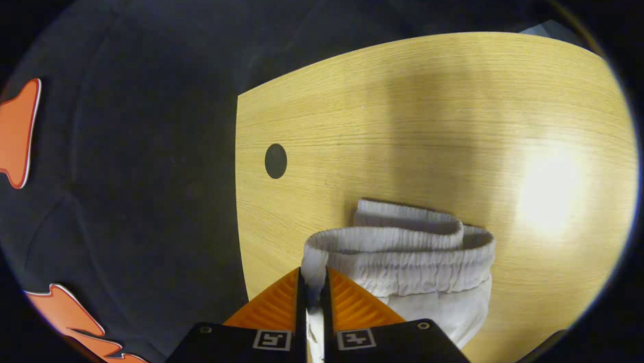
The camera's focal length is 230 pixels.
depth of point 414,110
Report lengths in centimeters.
Looking through the camera, point 414,110 is about 18.2 centimeters away.
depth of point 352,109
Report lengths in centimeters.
Looking through the camera, point 352,109 is about 22.7 centimeters away.
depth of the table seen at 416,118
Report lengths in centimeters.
Looking through the camera, the table seen at 416,118 is about 18.1 centimeters away.
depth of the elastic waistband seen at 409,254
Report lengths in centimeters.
Looking through the camera, the elastic waistband seen at 409,254 is about 14.7 centimeters away.
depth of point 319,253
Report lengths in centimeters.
Looking through the camera, point 319,253 is about 14.1 centimeters away.
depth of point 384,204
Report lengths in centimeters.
Looking through the camera, point 384,204 is about 20.0 centimeters away.
